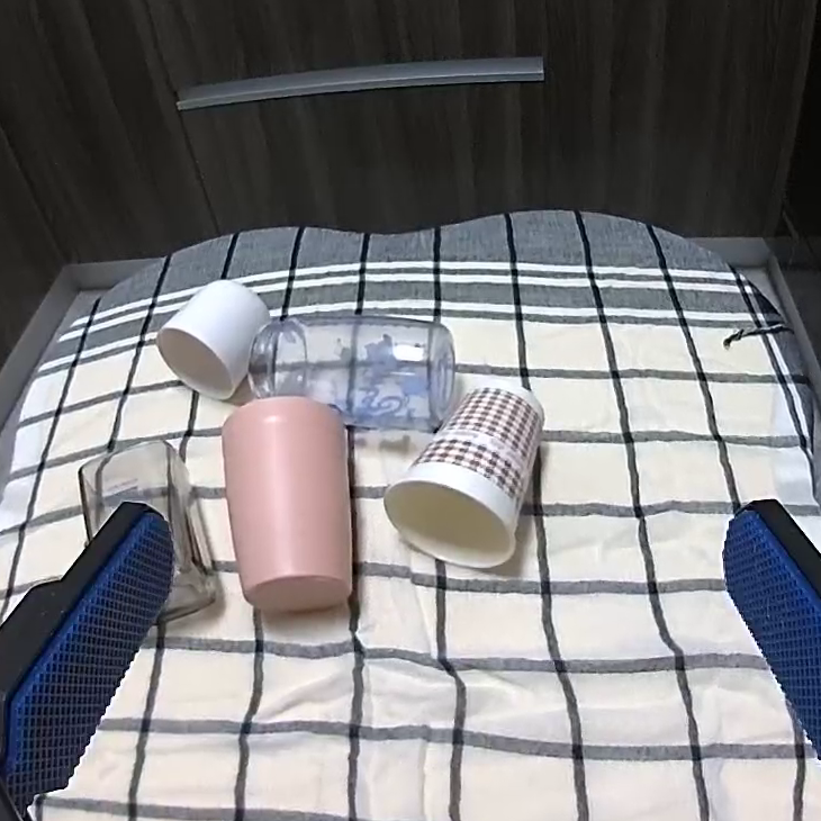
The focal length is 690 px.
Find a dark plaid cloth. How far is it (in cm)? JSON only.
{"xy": [540, 776], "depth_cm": 28.3}
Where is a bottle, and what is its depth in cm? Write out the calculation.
Position in the image: (378, 370)
Endpoints: (250, 365), (455, 375)
Span in pixels = √((455 − 250)² + (375 − 365)²) = 205 px
True span ≈ 13.2 cm
Distance from the camera = focal length × true span ÷ span in pixels = 690 × 13.2 ÷ 205 = 44.4 cm
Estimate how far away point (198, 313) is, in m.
0.46
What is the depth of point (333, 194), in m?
1.18
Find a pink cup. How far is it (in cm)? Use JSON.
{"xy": [283, 445], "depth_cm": 37.0}
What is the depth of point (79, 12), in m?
0.94
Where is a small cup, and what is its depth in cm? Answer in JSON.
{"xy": [203, 344], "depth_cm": 44.5}
